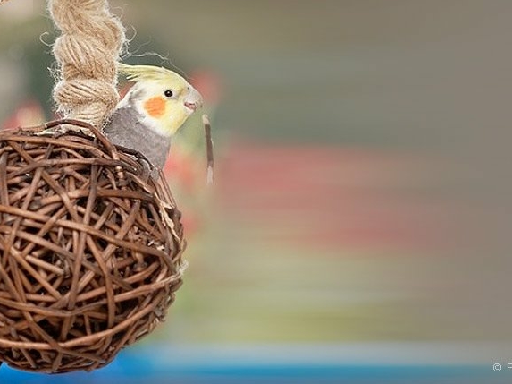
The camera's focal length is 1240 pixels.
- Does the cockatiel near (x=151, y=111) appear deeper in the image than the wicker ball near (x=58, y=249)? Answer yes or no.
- Yes.
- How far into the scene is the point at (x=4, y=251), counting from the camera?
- 54.9 cm from the camera.
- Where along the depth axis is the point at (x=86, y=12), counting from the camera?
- 62.8 cm from the camera.
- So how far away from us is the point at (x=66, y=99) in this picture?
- Its depth is about 62.8 cm.
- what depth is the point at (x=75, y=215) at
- The point at (x=75, y=215) sits about 55.4 cm away.
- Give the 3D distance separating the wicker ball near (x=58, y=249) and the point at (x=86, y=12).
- 14.1 cm
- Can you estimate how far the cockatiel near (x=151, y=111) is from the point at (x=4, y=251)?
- About 14.2 cm, straight-line.
